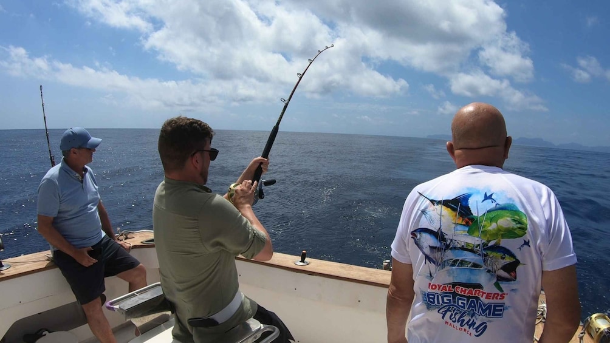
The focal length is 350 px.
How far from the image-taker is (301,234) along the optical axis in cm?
752

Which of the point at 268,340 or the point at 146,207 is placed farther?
the point at 146,207

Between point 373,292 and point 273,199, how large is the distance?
8592 millimetres

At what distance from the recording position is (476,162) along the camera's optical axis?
1.09 metres

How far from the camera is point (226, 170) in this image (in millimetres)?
16578

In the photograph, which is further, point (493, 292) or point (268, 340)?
point (268, 340)

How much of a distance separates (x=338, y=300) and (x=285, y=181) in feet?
37.2

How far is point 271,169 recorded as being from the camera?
56.6ft

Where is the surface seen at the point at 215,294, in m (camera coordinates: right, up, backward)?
(-0.34, -0.47, -1.32)

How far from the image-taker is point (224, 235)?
1.21 metres

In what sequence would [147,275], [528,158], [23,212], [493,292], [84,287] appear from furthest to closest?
[528,158] → [23,212] → [147,275] → [84,287] → [493,292]

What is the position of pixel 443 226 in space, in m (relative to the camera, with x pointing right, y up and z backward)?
(0.40, -0.16, -1.01)

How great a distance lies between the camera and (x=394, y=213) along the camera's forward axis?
9016 millimetres

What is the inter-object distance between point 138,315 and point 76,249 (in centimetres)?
101

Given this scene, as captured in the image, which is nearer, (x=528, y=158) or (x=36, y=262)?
(x=36, y=262)

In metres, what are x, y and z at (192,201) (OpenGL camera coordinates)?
(-0.39, -0.10, -1.21)

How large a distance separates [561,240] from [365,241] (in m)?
6.41

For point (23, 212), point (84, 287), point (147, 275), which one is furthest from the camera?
point (23, 212)

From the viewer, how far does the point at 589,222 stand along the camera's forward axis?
8867 millimetres

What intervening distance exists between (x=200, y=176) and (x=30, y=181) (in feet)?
57.9

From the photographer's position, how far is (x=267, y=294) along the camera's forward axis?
2482 millimetres

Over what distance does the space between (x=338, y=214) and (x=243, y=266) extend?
671 centimetres

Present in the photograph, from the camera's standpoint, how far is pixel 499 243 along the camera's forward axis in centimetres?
94
